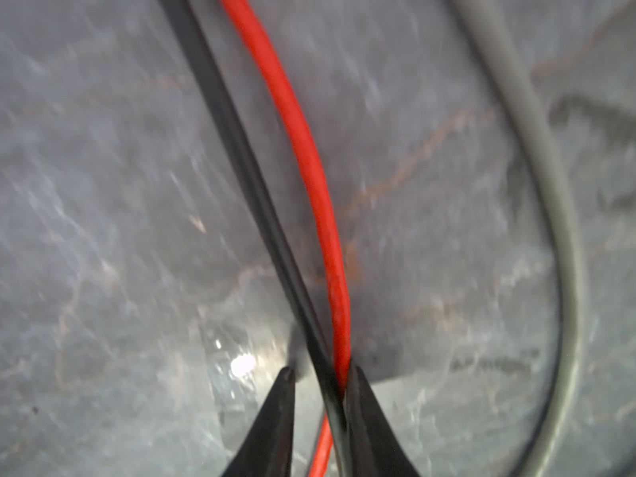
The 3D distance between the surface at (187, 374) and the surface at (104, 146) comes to 8.0 centimeters.
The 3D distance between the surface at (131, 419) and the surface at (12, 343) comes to 5.4 centimeters.
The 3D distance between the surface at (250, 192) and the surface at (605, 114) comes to 9.6 centimeters.
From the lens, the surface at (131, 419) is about 11.5 centimeters away.
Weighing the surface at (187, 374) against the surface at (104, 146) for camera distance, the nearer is the surface at (104, 146).
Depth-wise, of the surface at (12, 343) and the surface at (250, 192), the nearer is the surface at (250, 192).
